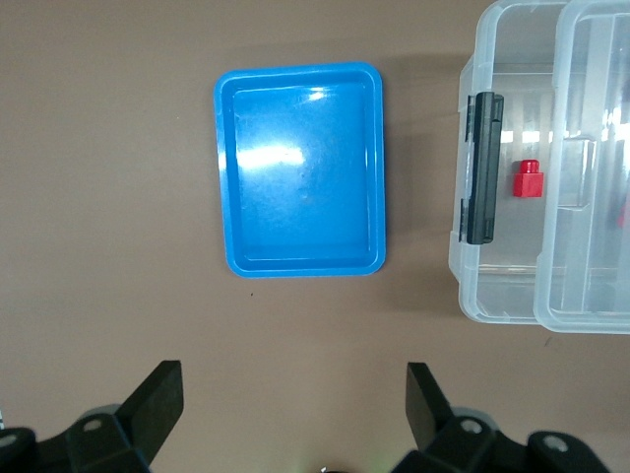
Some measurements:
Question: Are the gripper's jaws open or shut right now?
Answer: Open

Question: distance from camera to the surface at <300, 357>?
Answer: Maybe 26.8 inches.

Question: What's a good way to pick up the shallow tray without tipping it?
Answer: Grip its rim and keep it level

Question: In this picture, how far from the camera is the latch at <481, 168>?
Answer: 17.7 inches or so.

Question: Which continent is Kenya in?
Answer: Africa

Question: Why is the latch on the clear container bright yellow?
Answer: It isn't yellow; it's black or dark grey

